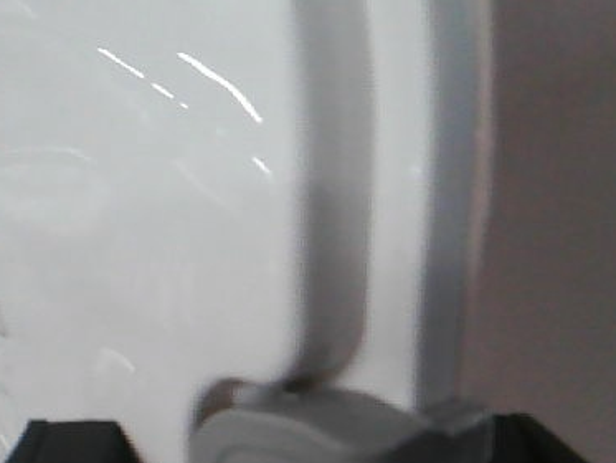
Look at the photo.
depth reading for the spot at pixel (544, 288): 106 mm
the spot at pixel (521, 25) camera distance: 88 mm
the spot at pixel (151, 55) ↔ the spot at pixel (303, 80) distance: 22 mm
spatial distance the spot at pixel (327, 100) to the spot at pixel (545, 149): 28 mm
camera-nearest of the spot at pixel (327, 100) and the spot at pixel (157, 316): the spot at pixel (327, 100)
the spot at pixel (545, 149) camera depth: 96 mm
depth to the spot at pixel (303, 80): 84 mm
